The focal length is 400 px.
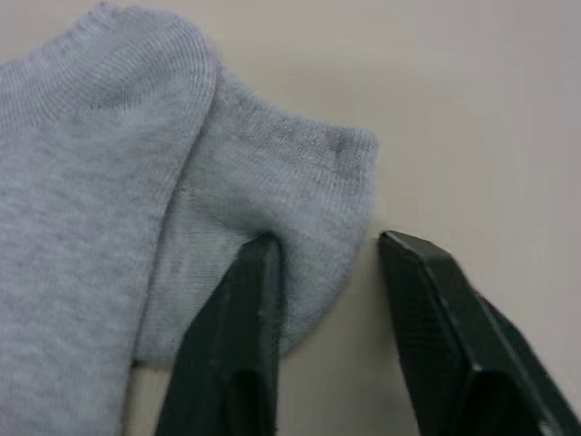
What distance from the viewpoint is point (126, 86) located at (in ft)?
0.331

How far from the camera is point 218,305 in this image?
0.227ft

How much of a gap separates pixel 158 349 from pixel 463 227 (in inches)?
3.00

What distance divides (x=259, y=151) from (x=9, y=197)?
60 mm

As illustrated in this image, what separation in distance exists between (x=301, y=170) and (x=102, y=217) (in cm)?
4.8

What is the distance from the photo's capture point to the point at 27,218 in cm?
9.0

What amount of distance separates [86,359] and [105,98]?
63 mm

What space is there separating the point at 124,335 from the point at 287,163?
5.3cm

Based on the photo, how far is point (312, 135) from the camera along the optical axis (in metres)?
0.099

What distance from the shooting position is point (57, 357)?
8.0 centimetres

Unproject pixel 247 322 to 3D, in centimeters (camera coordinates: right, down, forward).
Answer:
(-0.7, 1.7, 6.4)

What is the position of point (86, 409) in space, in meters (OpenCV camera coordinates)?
(-0.040, 0.037, 0.077)

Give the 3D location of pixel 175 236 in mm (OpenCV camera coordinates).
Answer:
(-27, 4, 94)

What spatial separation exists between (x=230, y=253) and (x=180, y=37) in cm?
5.8

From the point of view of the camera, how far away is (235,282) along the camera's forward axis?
0.073m

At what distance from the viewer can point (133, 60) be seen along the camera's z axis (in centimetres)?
10.1

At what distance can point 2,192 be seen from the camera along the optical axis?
0.092m

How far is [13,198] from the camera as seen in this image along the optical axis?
9.2cm
